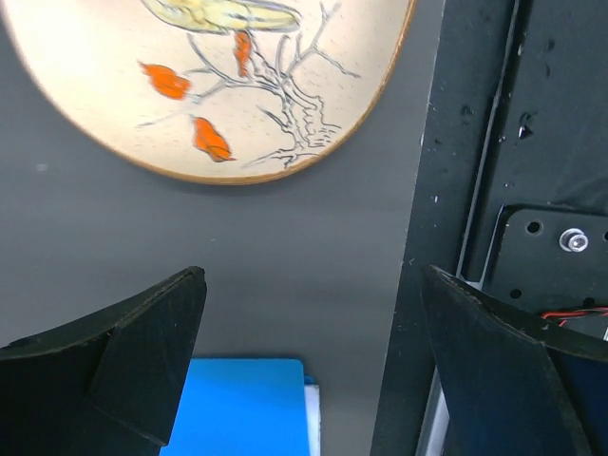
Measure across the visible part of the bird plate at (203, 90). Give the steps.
Real size ≈ 16.9 cm
Edges: (43, 92), (380, 92)
Apparent size = 380 − 43 = 337 px
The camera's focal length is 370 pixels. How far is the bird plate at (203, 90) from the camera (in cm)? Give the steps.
Distance from the camera = focal length × real size / apparent size = 370 × 16.9 / 337 = 18.6 cm
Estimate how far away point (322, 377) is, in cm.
25.2
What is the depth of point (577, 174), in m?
0.197
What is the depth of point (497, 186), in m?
0.204
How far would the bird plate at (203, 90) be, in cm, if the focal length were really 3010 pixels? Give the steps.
Distance from the camera = focal length × real size / apparent size = 3010 × 16.9 / 337 = 150.9 cm
